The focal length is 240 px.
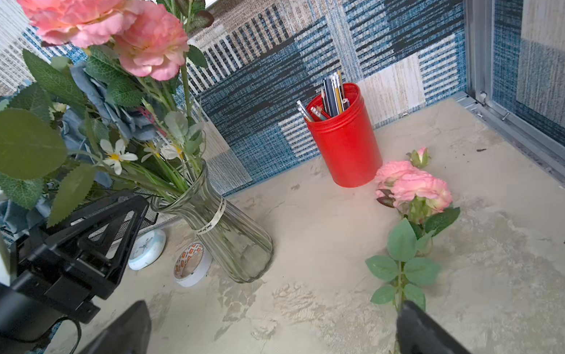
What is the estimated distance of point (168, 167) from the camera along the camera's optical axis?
32.0cm

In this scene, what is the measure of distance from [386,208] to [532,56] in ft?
1.005

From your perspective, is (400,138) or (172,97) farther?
(400,138)

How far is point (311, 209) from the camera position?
0.503 meters

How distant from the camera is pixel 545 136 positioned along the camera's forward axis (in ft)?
1.357

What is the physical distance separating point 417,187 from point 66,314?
0.418 meters

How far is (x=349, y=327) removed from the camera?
0.326 meters

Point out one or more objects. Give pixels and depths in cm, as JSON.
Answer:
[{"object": "red pen cup", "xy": [347, 144], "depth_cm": 43.1}, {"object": "small round clock", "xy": [147, 247], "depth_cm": 65.1}, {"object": "tape roll", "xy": [193, 263], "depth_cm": 54.6}, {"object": "pink flower spray", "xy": [416, 185], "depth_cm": 34.7}, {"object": "vase", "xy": [235, 242], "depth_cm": 40.2}]

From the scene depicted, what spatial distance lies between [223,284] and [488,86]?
66.0cm

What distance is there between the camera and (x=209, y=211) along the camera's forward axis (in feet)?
1.209

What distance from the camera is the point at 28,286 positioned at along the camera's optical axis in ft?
0.658

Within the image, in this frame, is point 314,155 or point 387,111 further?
point 314,155

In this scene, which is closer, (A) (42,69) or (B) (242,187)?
(A) (42,69)

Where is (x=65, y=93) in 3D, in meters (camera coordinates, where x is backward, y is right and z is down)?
(-0.238, -0.212, -0.075)

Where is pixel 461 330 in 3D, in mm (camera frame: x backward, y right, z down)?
(-271, 199, 159)

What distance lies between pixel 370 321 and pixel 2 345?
366mm

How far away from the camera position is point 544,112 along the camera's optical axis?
15.69 inches

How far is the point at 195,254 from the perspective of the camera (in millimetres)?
563
